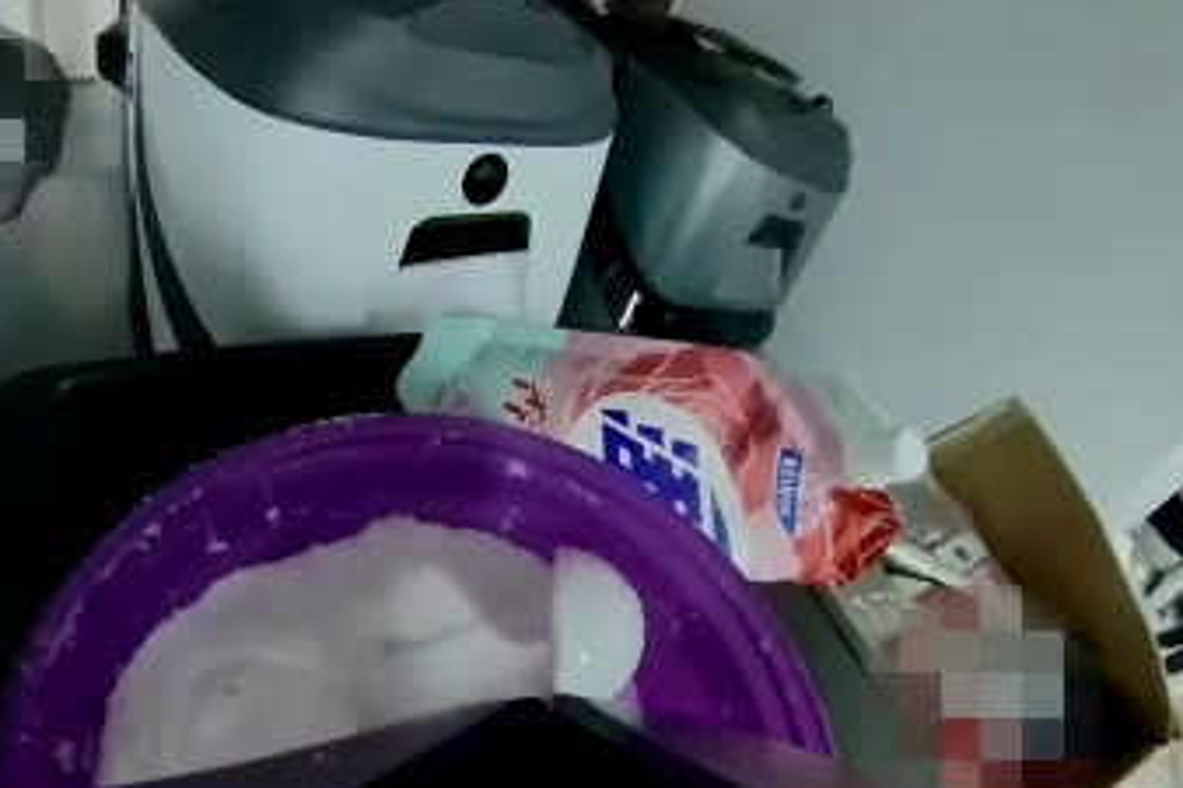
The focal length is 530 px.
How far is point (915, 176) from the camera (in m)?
0.90
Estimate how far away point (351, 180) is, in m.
0.41
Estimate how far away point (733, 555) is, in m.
0.24
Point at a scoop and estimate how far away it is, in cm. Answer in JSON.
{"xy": [596, 611], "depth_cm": 13.2}
